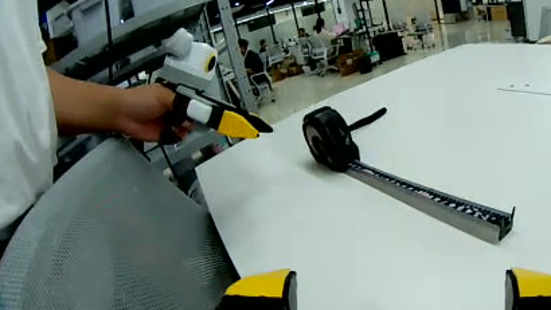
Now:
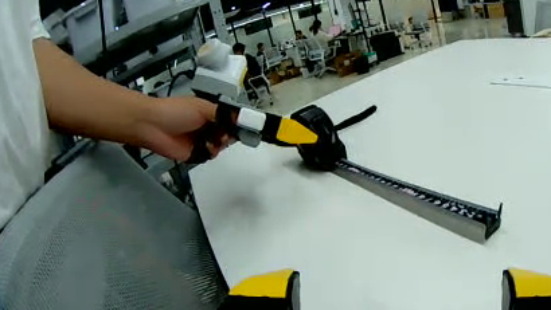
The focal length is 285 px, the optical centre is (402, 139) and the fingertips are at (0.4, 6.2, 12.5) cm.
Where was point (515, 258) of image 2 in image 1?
[525, 258]
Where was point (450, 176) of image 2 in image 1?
[462, 179]
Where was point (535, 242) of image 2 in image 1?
[546, 243]
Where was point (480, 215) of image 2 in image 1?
[494, 218]
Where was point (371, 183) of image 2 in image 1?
[385, 184]
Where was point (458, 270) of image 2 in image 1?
[467, 272]
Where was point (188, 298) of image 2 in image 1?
[200, 296]
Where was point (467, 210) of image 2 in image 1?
[481, 212]
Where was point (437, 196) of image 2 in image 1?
[452, 199]
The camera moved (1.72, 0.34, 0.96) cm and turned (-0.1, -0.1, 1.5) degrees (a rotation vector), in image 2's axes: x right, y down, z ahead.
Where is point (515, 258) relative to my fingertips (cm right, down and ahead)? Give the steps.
Match in image 1: (525, 258)
Lens distortion: too large to triangulate
Depth by eye ~ 19.3 cm
Right of the camera ~ 8.7 cm
Down from the camera ~ 9.1 cm
Offset = (right, down, depth) - fingertips = (8.7, 9.1, 19.3) - (0.4, 6.2, 12.5) = (8.3, 2.9, 6.8) cm
Is that point where the fingertips would close? no
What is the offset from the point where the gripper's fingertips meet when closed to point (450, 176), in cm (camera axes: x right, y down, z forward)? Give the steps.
Match in image 1: (462, 179)
Lens distortion: small
Corrected for the turn = (462, 179) rotated by (0.1, 0.1, -1.5) degrees = (464, 177)
Disparity in x = 464 - 450 = 14 px
Pixels from centre = 464 - 402 = 62 px
Depth = (focal length * move right - pixels from centre * move ahead) / disparity = (285 * 1.72 - 62 * 0.96) / 14 = (490.2 - 59.52) / 14 = 430.68 / 14 = 30.8 cm
Right of the camera = (x - centre x) * depth / focal length = (450 - 402) * 30.8 / 285 = 5.2 cm
Down from the camera = (y - centre y) * depth / focal length = (176 - 139) * 30.8 / 285 = 4.0 cm
Offset = (right, down, depth) - fingertips = (5.2, 4.0, 30.8) - (0.4, 6.2, 12.5) = (4.8, -2.2, 18.3) cm
Is that point where the fingertips would close? no
